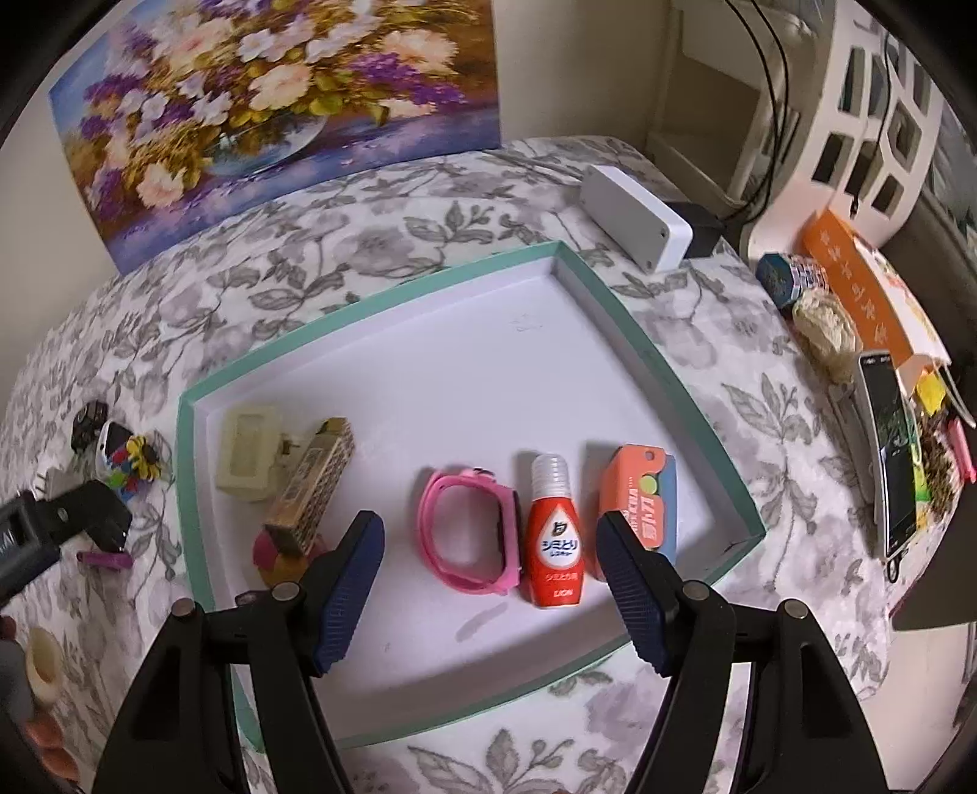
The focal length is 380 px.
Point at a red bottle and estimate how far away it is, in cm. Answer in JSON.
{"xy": [554, 555], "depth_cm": 15.9}
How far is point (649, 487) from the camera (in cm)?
17.1
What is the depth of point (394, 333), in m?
0.239
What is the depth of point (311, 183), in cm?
34.9
